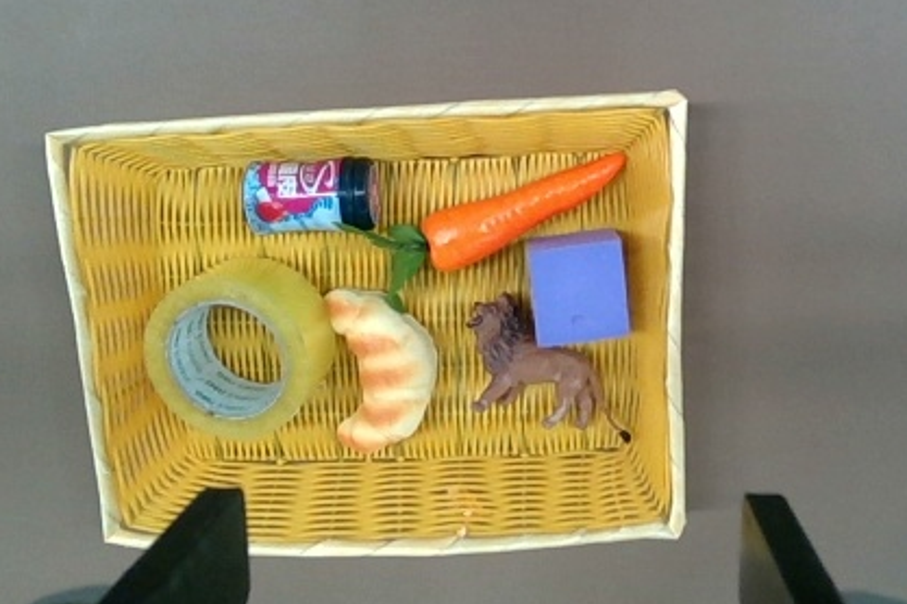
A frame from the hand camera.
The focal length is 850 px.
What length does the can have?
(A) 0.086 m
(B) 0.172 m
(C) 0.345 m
A
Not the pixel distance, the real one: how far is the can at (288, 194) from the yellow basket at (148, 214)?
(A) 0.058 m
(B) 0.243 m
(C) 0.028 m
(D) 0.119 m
D
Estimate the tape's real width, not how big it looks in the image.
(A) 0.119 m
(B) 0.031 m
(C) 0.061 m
A
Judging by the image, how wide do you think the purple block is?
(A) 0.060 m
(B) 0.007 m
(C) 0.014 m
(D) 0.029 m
A
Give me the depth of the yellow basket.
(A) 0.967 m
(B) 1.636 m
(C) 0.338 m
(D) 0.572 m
D
